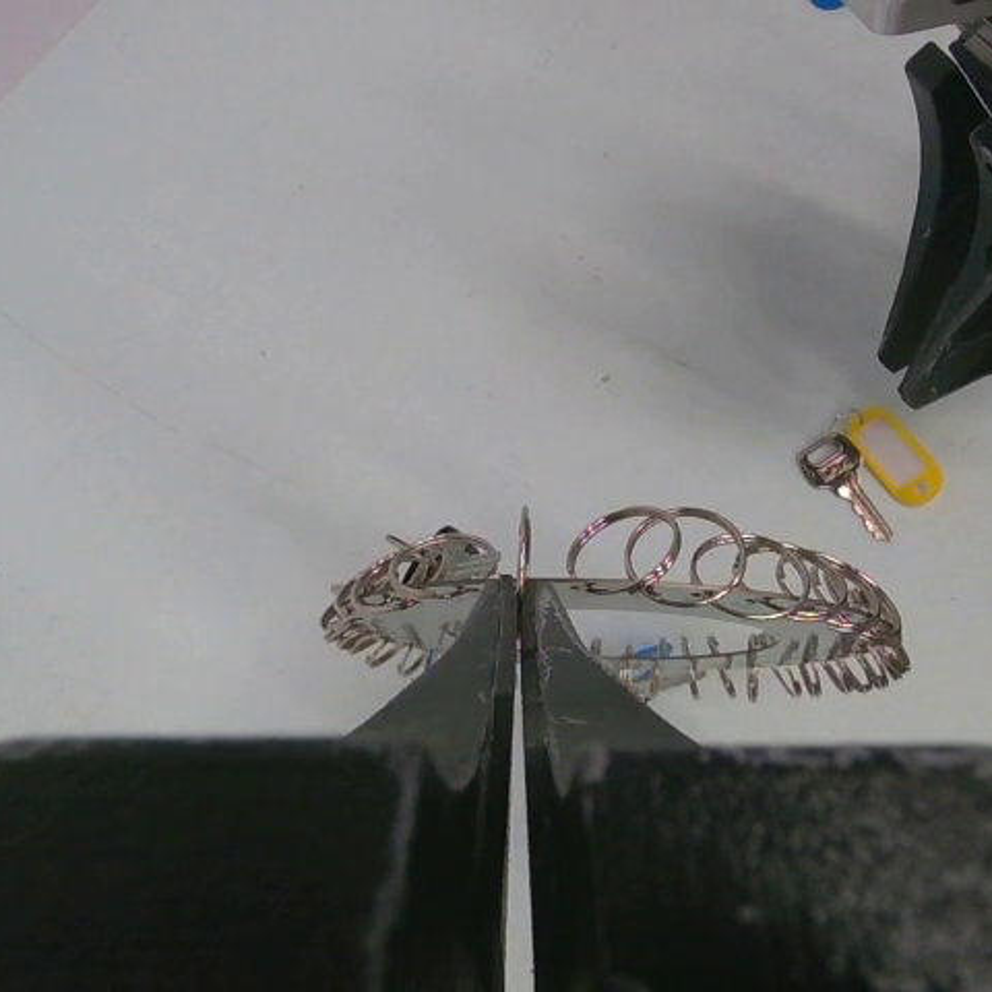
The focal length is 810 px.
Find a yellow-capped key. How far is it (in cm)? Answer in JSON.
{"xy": [904, 466], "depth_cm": 35.6}
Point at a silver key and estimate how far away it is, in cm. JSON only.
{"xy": [831, 463], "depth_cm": 36.0}
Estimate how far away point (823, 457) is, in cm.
36.3
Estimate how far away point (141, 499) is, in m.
0.412
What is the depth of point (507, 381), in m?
0.400
